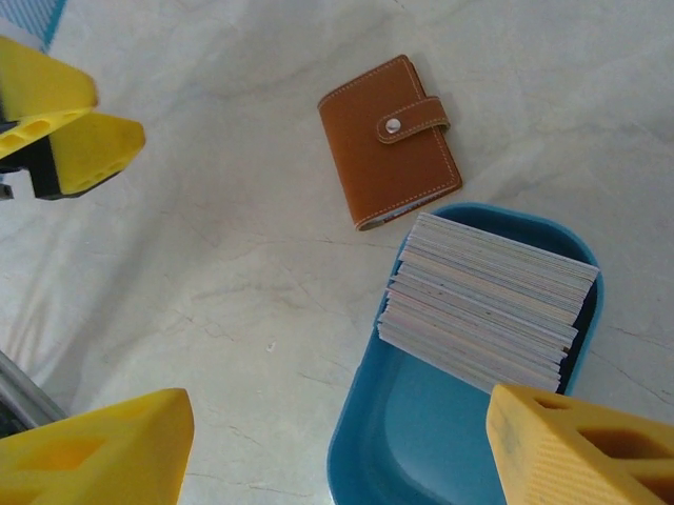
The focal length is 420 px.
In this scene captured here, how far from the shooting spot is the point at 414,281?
21.2 centimetres

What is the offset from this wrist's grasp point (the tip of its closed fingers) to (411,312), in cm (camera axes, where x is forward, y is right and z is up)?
(11.7, 3.8, 0.5)

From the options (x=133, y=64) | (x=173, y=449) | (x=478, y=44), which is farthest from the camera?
(x=133, y=64)

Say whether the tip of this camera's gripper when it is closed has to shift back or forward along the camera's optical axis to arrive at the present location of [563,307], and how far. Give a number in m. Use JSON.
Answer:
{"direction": "forward", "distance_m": 0.086}

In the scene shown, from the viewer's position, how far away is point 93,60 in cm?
51.4

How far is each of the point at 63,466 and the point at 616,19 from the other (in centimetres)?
32.5

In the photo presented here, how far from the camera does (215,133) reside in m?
0.39

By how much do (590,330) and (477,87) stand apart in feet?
0.56

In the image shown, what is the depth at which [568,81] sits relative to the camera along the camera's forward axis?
0.814ft

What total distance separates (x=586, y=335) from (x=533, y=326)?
0.112ft

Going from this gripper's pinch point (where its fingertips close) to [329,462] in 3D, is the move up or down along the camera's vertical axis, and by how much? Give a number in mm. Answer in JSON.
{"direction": "down", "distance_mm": 83}

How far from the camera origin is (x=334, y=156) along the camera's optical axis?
0.30m

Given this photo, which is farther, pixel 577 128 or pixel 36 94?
pixel 577 128

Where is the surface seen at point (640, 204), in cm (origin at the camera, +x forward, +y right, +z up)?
(22.0, 16.6, 2.7)

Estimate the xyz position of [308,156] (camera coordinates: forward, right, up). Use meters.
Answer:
(0.330, -0.019, 0.078)

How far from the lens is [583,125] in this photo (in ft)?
0.79

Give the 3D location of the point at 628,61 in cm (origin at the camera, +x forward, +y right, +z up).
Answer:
(23.5, 16.9, 11.0)

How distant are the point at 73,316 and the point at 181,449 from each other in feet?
1.42

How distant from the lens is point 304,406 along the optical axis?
29.5cm

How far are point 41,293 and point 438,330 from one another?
481mm

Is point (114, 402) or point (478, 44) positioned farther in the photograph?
point (114, 402)

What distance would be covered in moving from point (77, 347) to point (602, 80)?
1.663 feet

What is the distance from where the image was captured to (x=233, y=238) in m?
0.35

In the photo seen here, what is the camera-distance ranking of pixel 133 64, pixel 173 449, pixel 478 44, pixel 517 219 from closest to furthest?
pixel 173 449 → pixel 517 219 → pixel 478 44 → pixel 133 64

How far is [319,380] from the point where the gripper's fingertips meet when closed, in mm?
208

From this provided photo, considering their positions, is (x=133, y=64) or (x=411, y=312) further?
(x=133, y=64)

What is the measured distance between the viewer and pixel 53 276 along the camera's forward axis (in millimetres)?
474
